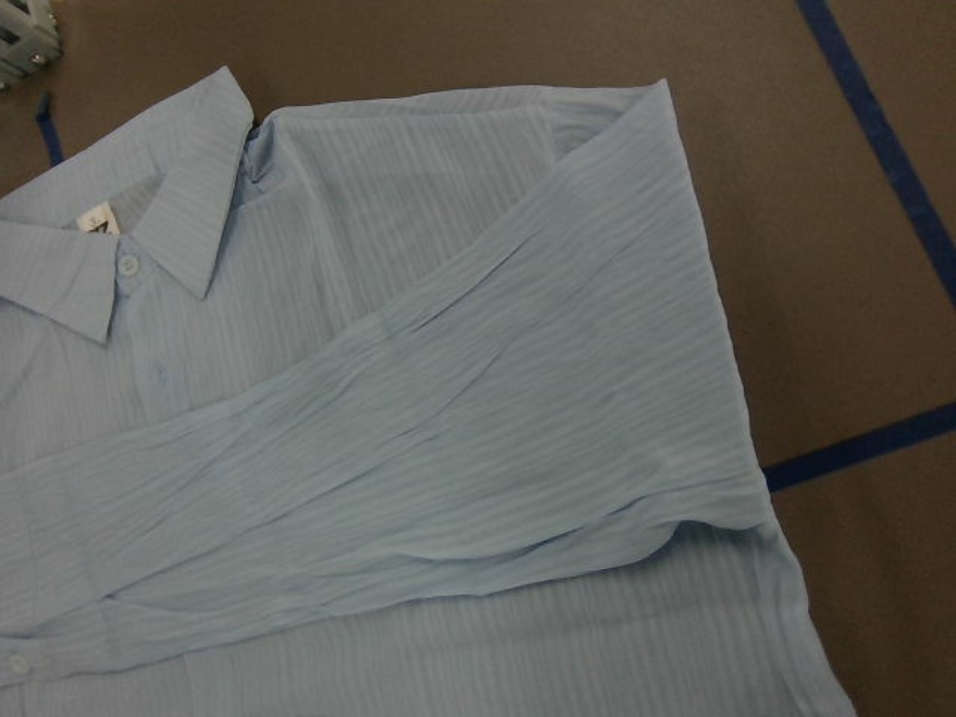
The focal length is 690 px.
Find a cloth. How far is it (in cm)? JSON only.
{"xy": [510, 410], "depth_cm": 31.4}
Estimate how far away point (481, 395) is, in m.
0.319
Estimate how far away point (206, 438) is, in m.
0.361
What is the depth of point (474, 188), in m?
0.333
